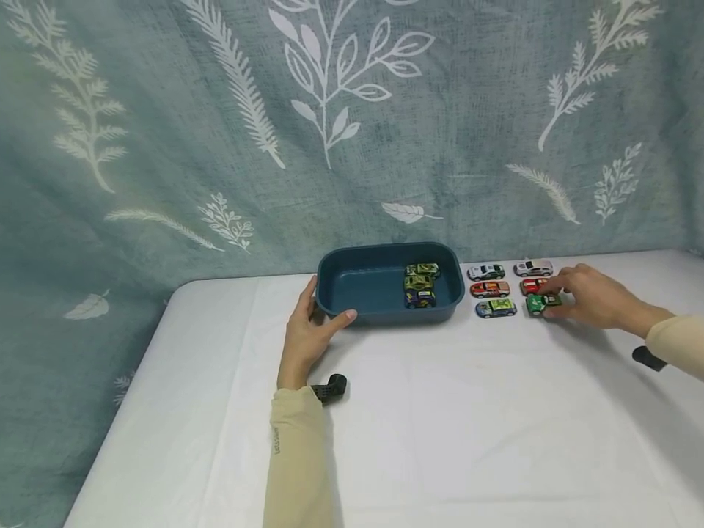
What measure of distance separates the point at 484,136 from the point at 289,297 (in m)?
0.448

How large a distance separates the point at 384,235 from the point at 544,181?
272mm

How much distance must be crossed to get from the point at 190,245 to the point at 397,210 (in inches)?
14.97

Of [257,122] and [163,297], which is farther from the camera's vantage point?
[163,297]

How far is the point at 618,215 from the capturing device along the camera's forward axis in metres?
0.593

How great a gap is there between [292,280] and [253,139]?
0.319 meters

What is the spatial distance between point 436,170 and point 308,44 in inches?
9.67

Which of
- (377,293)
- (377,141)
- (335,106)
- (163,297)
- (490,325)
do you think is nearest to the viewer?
(335,106)

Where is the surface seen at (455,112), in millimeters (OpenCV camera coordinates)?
(131, -212, 453)

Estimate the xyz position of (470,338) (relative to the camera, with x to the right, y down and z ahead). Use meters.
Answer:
(0.192, 0.134, 0.582)

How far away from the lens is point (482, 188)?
0.551 m

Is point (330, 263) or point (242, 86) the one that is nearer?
point (242, 86)

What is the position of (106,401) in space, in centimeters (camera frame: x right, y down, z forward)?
(-39.5, 24.5, 60.0)

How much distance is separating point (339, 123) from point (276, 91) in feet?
0.272

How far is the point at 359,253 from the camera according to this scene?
2.224ft

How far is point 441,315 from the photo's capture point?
24.13 inches

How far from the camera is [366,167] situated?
511 mm

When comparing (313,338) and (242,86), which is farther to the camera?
(313,338)

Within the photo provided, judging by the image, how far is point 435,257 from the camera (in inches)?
26.43

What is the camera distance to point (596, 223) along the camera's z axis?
1.970 feet

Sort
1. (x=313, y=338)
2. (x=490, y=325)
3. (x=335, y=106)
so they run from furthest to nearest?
(x=490, y=325)
(x=313, y=338)
(x=335, y=106)

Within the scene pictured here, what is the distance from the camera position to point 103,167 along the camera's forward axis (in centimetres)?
53.4

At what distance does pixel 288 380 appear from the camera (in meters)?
0.503
